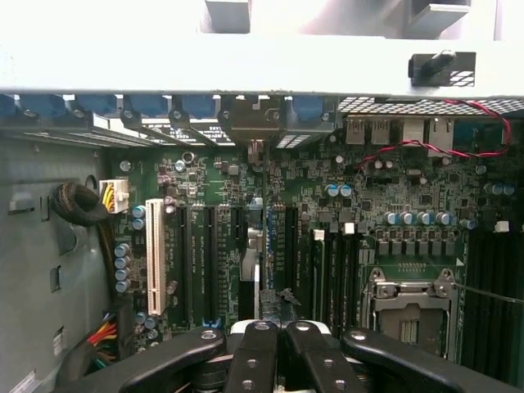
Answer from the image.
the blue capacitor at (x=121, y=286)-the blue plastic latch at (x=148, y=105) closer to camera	the blue plastic latch
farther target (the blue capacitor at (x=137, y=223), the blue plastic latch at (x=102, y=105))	the blue capacitor
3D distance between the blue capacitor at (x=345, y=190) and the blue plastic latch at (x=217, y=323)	14 centimeters
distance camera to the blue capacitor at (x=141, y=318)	25 centimeters
